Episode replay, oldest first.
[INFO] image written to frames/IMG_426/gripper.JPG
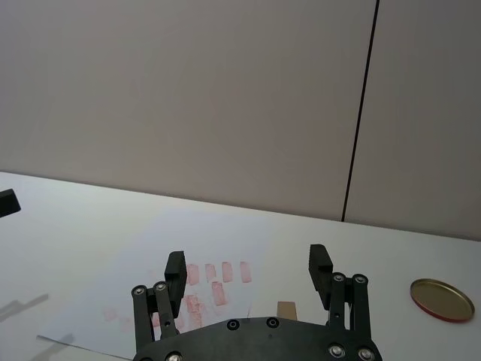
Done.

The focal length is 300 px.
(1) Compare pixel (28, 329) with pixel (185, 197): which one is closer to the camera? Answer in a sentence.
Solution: The nearer one is pixel (28, 329).
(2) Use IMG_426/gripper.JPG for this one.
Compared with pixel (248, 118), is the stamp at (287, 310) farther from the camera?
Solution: No
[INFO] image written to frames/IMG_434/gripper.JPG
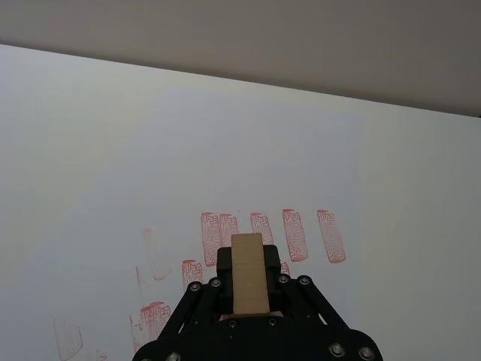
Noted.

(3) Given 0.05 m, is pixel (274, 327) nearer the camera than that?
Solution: No
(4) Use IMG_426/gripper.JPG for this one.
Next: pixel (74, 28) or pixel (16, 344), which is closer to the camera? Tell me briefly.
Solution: Should be pixel (16, 344).
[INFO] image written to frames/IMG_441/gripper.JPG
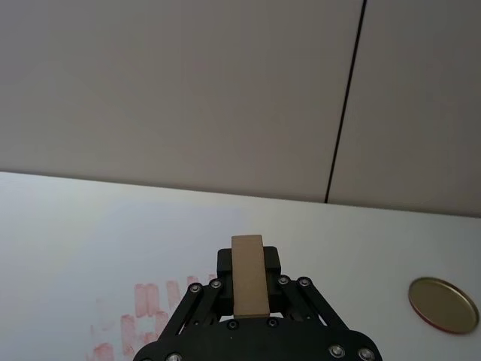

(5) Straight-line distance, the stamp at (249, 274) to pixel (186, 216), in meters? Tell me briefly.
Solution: Straight line: 0.293 m.
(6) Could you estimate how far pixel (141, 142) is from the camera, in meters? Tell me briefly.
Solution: 0.453 m from the camera.
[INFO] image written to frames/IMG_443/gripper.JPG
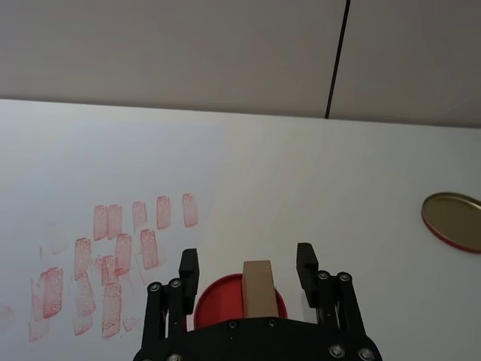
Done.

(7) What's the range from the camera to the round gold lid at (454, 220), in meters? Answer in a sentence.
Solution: That's 0.268 m.
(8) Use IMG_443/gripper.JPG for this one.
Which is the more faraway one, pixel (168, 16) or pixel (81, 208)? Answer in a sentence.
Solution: I'd go with pixel (168, 16).
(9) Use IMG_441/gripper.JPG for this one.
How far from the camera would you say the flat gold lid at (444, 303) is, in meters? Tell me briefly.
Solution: Roughly 0.323 m.
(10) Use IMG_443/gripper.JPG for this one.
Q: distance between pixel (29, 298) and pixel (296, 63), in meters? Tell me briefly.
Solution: ~0.348 m
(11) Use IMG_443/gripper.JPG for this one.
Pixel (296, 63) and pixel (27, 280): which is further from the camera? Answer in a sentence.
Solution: I think pixel (296, 63).
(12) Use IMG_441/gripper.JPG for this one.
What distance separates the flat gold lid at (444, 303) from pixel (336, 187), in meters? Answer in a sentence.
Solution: They're about 0.194 m apart.
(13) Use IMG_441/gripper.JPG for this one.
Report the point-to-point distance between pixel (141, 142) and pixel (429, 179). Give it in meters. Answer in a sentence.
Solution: The distance is about 0.427 m.
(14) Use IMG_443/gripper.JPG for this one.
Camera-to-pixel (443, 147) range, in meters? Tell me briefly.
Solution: Close to 0.343 m.
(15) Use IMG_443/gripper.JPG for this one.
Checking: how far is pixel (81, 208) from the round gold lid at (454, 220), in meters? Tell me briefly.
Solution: Looks like 0.351 m.
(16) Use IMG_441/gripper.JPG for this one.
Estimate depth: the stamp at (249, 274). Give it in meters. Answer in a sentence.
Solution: I'd say 0.151 m.
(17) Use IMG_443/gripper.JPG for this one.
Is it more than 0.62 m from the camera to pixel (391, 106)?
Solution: No
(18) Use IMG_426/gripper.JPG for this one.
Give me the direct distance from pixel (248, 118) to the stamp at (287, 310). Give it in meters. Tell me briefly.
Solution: Close to 0.316 m.
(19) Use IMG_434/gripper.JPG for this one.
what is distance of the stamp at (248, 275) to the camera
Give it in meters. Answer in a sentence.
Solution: The depth is 0.153 m.
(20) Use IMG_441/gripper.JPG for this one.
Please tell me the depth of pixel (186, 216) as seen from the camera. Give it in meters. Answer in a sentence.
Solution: It's roughly 0.432 m from the lens.
